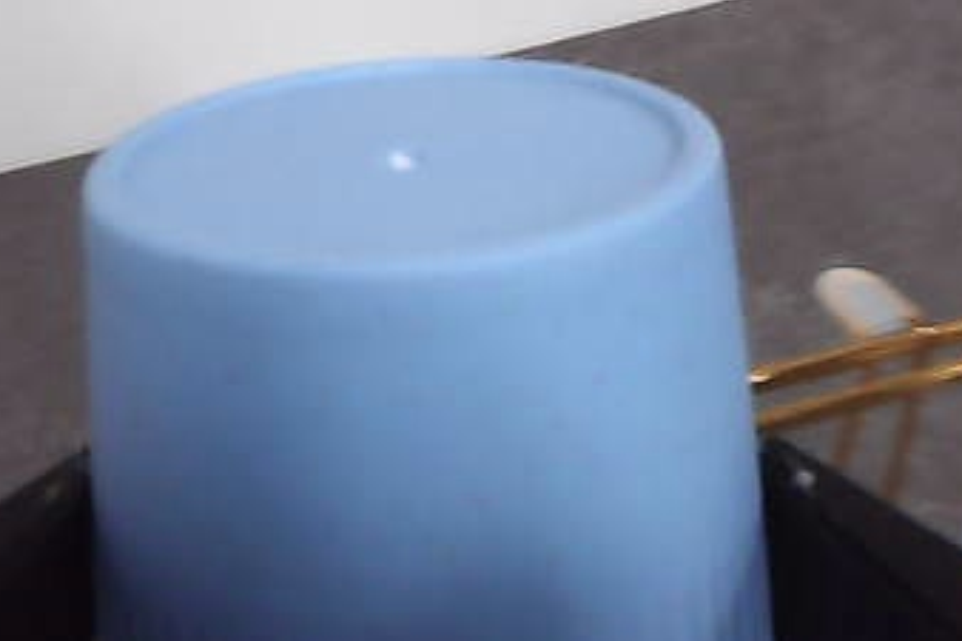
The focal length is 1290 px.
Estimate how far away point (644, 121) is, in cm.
11.3
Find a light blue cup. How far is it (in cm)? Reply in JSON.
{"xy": [439, 611], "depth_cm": 9.7}
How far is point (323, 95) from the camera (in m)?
0.122
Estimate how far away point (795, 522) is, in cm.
11.7
